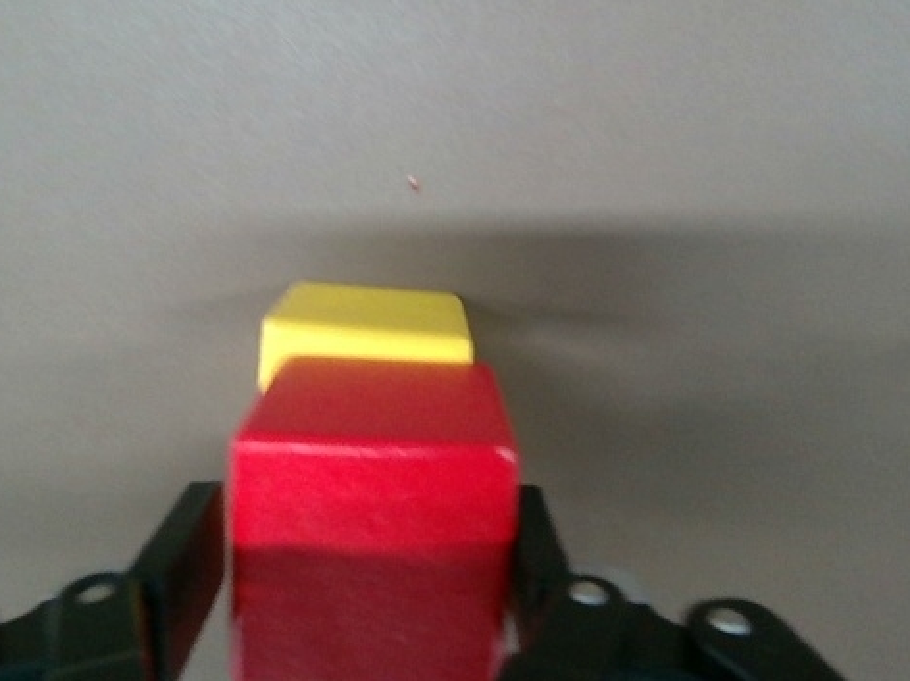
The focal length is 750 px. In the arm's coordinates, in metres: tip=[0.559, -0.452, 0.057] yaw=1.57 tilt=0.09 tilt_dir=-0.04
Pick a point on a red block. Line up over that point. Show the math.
Red block: at (376, 512)
Going straight down, the gripper lands at: (363, 521)
Error right in the image: about 0.005 m
Error up in the image: about 0.020 m
Image right, in the arm's axes = (cos(yaw), sin(yaw)) = (cos(1.57), sin(1.57)) = (0.001, 1.000)
Image up, in the arm's axes = (-sin(yaw), cos(yaw)) = (-1.000, 0.001)
Move = error right * image right + error up * image up = 0.005 * (0.001, 1.000) + 0.020 * (-1.000, 0.001) = (-0.020, 0.005) m
Goal = tip + move = (0.559, -0.452) + (-0.020, 0.005) = (0.539, -0.447) m
Distance to move = sqrt((-0.020)^2 + 0.005^2) = 0.021 m
Lined up to begin with (within 0.02 m)? 0.021 >= 0.02, so no
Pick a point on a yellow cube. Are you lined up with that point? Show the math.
Yellow cube: at (366, 326)
Going straight down, the gripper lands at: (363, 521)
Error right in the image: about 0.000 m
Error up in the image: about 0.039 m
Image right, in the arm's axes = (cos(yaw), sin(yaw)) = (cos(1.57), sin(1.57)) = (0.001, 1.000)
Image up, in the arm's axes = (-sin(yaw), cos(yaw)) = (-1.000, 0.001)
Move = error right * image right + error up * image up = 0.000 * (0.001, 1.000) + 0.039 * (-1.000, 0.001) = (-0.039, 0.000) m
Goal = tip + move = (0.559, -0.452) + (-0.039, 0.000) = (0.520, -0.452) m
Distance to move = sqrt((-0.039)^2 + 0.000^2) = 0.039 m
Lined up (within 0.02 m)? 0.039 >= 0.02, so no
